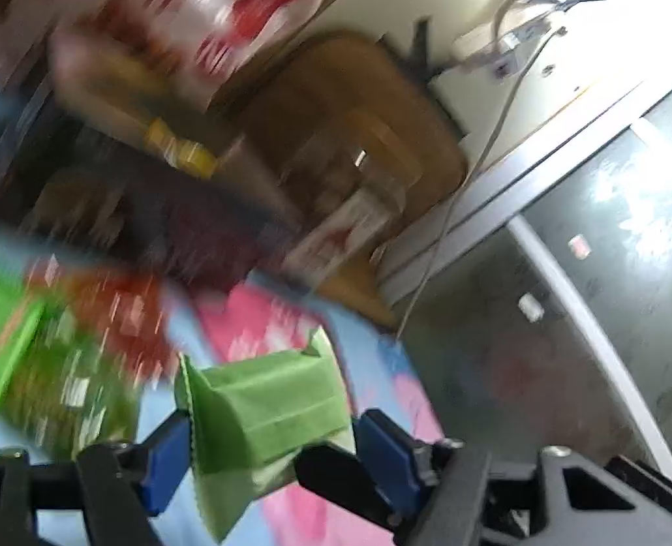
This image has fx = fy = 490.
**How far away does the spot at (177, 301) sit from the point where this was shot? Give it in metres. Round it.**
Roughly 0.30 metres from the viewpoint.

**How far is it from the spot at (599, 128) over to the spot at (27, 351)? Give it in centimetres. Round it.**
Best guess: 78 centimetres.

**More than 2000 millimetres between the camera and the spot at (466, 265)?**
No.

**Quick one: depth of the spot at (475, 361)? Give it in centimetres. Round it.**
68 centimetres from the camera.

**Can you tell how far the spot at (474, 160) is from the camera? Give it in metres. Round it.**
I'd say 0.70 metres.

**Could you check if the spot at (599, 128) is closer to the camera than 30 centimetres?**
No.

